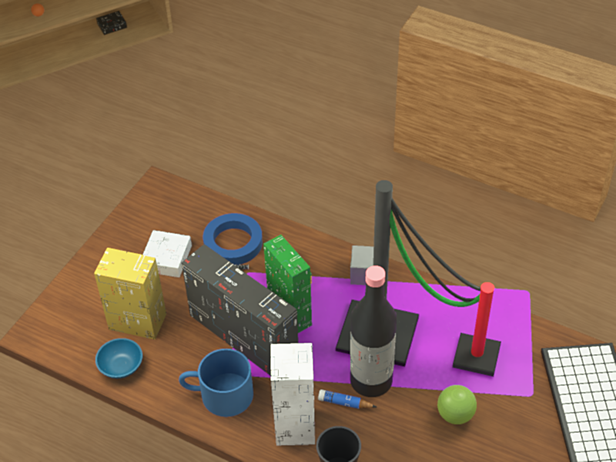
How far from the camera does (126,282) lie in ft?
6.419

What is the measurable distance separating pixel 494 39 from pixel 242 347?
1.523 metres

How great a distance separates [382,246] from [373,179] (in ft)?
5.474

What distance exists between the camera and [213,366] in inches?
78.18

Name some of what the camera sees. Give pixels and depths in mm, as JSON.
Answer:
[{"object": "ball", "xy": [456, 404], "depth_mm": 1895}, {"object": "box", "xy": [237, 307], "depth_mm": 1936}]

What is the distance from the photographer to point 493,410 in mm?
1957

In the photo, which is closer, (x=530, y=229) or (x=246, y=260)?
(x=246, y=260)

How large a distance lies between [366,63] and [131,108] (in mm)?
818

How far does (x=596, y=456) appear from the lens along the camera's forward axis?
1876 millimetres

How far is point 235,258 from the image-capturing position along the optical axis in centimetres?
216.8

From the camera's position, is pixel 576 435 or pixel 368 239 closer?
pixel 576 435

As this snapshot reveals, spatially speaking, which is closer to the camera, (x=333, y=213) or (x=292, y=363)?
(x=292, y=363)

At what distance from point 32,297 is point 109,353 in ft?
4.169

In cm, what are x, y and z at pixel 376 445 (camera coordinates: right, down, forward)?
(11.8, 36.6, 191.7)

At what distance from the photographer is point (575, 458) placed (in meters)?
1.877

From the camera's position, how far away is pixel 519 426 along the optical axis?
1.935 m

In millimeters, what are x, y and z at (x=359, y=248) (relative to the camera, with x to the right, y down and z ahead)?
(97, 33, 2136)

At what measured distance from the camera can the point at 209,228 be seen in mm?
2217
